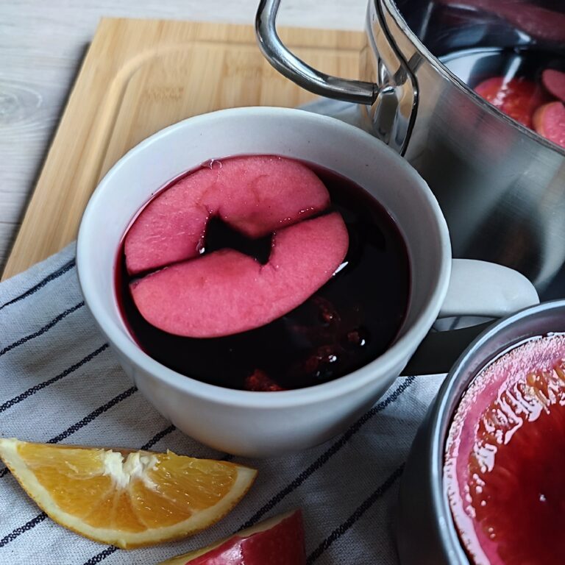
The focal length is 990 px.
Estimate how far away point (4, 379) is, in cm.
30.6
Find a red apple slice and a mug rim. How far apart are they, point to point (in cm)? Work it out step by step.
Red apple slice: at (243, 282), depth ≈ 27.6 cm
Mug rim: at (282, 395), depth ≈ 24.4 cm
Offset in the image plane ≈ 3.0 cm
Depth offset = 27.6 - 24.4 = 3.2 cm
Straight-line distance = √(offset in the image plane² + depth offset²) = √(3.0² + 3.2²) = 4.4 cm
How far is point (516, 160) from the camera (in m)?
0.289
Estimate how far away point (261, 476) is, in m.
0.290
